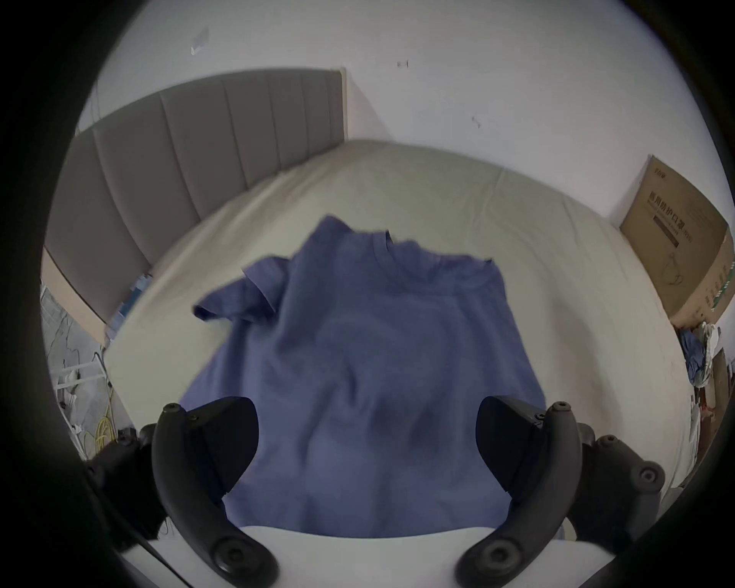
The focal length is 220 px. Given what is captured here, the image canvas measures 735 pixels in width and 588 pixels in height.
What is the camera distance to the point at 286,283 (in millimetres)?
225

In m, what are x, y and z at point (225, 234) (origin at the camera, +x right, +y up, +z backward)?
(-0.273, 0.115, -0.348)

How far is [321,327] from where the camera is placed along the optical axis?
21.9 centimetres

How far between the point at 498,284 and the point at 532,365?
0.12 m

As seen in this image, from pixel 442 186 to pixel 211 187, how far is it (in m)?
0.58

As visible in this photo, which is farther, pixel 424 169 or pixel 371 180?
pixel 424 169

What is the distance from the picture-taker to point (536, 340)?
214mm

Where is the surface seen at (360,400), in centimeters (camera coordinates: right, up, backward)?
(-0.6, -9.4, -17.7)

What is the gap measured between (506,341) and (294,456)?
247mm

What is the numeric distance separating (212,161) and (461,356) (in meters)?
0.64

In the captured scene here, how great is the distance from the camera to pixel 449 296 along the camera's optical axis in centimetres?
25.6

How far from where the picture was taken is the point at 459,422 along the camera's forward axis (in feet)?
0.54

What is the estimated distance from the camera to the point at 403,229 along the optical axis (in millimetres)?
344

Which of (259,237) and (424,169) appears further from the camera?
(424,169)

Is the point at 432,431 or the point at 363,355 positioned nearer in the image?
the point at 432,431

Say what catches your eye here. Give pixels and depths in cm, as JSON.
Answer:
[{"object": "shirt", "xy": [358, 339], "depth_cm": 21.6}]

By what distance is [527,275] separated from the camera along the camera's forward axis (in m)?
0.29

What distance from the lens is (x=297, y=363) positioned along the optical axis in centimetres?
19.3
